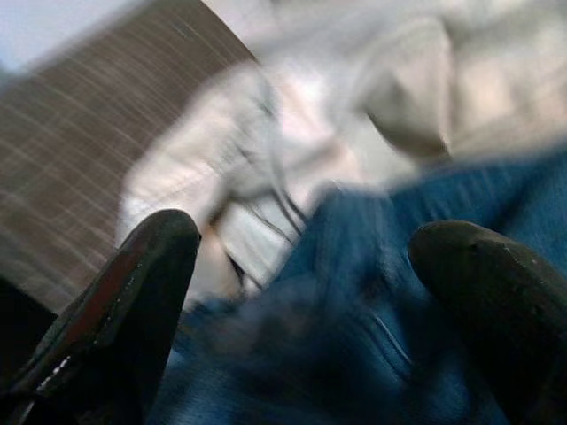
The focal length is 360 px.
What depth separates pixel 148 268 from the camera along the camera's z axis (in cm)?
7.1

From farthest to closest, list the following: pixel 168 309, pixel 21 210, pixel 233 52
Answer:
pixel 233 52 > pixel 21 210 > pixel 168 309

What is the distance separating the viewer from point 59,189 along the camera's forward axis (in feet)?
0.903

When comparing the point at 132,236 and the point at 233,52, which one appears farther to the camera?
the point at 233,52

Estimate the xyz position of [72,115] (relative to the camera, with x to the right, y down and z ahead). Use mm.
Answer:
(-177, -78, 299)

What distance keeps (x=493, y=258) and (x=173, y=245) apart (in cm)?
7.0

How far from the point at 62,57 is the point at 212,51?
146 millimetres

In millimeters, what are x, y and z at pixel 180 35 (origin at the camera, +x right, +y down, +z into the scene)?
(-112, -186, 386)

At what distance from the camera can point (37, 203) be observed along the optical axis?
265 mm

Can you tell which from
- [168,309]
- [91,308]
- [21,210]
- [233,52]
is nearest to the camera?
[91,308]

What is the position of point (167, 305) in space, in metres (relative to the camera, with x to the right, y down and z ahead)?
(-0.026, 0.022, 0.081)

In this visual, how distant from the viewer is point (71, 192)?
27.9 cm

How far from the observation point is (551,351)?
6.0 centimetres

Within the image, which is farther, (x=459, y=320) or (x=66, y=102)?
(x=66, y=102)

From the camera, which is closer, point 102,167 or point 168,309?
point 168,309

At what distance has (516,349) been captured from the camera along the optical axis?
6.8 cm

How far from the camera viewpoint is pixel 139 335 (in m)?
0.068

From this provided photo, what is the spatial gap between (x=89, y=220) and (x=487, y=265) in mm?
282

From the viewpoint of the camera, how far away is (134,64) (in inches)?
13.61

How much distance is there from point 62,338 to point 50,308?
242 mm

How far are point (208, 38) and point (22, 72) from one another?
0.601 ft

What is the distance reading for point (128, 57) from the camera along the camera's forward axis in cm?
34.7

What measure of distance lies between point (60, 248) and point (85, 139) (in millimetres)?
92
